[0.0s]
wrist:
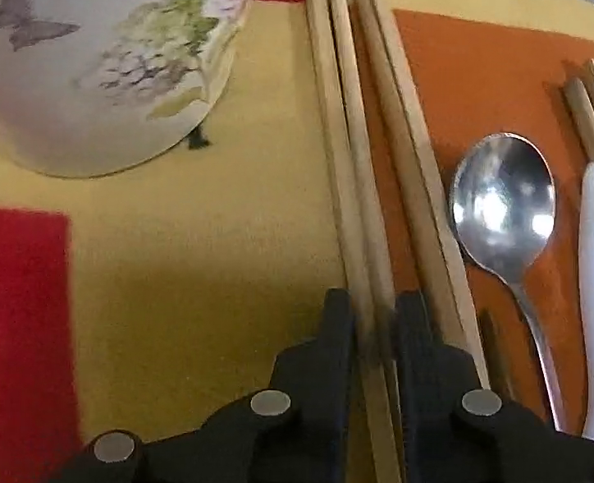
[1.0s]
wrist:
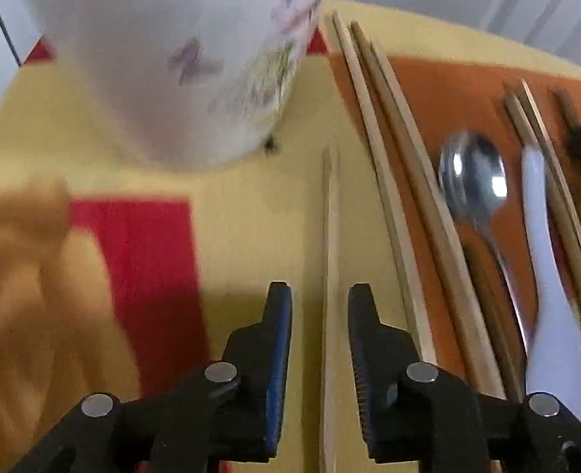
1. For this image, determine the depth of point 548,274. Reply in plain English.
Estimated at 6.2 inches.
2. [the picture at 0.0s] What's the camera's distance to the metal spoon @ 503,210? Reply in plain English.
Estimated at 5.3 inches.
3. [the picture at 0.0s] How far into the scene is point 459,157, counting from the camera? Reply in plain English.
Roughly 6.1 inches from the viewpoint.
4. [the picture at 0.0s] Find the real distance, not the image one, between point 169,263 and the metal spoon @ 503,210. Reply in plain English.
Roughly 3.6 inches.
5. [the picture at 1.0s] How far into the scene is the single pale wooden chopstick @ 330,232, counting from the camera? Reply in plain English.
Close to 6.4 inches.
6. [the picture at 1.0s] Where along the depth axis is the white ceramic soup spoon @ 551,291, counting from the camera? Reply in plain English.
Around 6.0 inches.
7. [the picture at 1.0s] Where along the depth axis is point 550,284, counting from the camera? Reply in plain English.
Depth: 6.1 inches.
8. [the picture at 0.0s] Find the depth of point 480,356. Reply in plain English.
Point 480,356 sits about 5.0 inches away.
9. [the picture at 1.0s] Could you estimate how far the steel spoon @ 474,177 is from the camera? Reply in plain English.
It's roughly 6.2 inches from the lens.
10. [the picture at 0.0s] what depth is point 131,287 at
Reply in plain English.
Roughly 5.0 inches.
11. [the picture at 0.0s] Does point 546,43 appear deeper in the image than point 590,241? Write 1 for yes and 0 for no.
1
